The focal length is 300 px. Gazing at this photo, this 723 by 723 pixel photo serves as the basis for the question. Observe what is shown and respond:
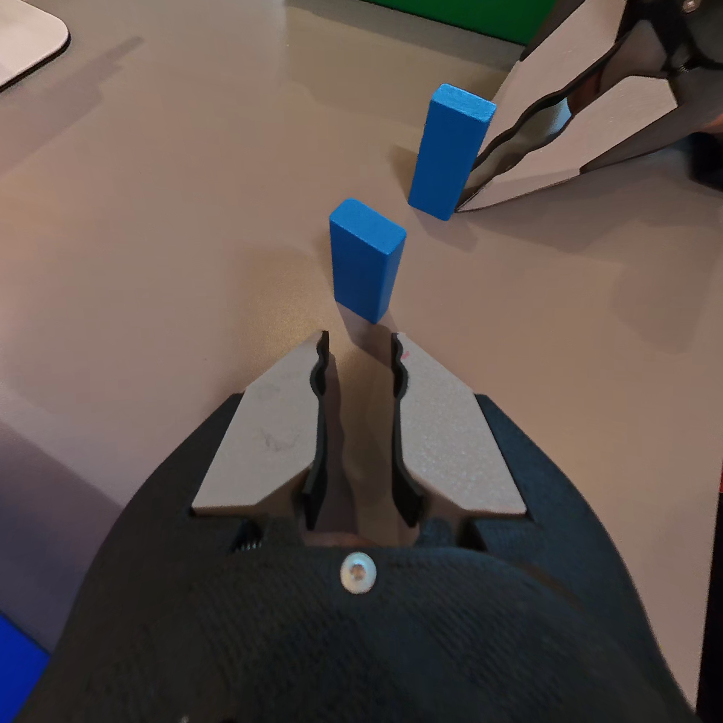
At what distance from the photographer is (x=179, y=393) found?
0.504 ft

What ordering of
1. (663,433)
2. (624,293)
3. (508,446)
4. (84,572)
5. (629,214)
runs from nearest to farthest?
(508,446)
(84,572)
(663,433)
(624,293)
(629,214)

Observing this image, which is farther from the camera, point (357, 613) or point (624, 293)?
point (624, 293)

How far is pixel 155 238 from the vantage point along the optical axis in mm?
183

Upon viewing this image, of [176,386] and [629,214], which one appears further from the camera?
[629,214]

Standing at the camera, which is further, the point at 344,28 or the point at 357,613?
the point at 344,28

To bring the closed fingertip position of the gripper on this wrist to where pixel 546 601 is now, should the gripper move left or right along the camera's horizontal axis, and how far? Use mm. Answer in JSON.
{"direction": "right", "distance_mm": 29}

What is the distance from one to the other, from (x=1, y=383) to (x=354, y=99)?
284 mm

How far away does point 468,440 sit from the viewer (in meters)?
0.08

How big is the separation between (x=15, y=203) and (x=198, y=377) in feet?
0.55

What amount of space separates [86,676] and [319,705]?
33mm

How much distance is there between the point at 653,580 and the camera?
0.14 m

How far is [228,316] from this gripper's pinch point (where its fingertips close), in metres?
0.08

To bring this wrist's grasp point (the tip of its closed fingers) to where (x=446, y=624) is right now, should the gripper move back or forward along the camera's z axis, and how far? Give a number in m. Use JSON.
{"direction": "back", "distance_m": 0.109}

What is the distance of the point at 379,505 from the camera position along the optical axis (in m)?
0.14

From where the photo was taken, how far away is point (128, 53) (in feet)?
0.77

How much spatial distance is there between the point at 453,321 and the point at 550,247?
0.284ft

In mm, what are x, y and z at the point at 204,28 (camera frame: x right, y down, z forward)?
(-129, -275, 250)

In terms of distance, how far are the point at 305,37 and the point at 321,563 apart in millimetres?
366

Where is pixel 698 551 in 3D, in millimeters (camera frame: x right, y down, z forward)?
(156, 88, 140)

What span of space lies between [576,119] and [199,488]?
0.23 meters

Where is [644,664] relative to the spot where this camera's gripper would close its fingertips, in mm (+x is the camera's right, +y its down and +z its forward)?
(41, 58, -109)

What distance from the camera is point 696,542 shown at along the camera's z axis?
14.2cm

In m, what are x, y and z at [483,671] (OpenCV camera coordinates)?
(0.016, 0.041, 0.040)

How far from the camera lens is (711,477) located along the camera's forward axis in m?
0.15

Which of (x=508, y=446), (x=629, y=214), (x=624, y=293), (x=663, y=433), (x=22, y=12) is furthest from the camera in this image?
(x=22, y=12)

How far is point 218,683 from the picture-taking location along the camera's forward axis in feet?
0.13
